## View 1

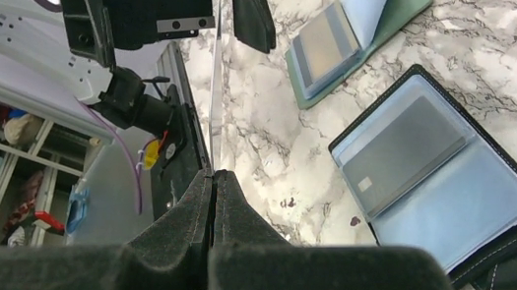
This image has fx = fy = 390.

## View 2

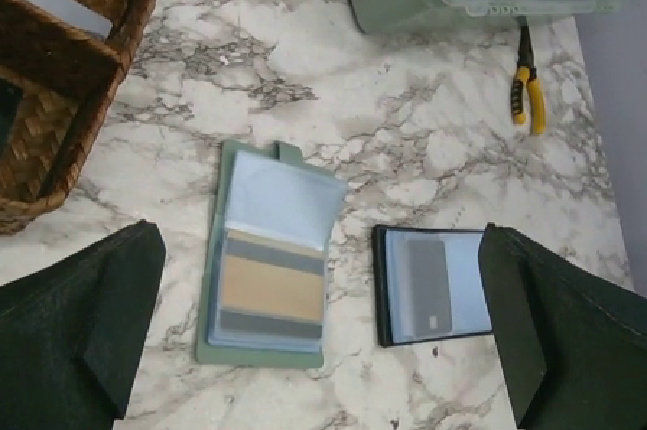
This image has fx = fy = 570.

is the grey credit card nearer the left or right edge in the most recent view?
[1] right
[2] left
[1]
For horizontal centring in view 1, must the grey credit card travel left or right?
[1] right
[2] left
[2]
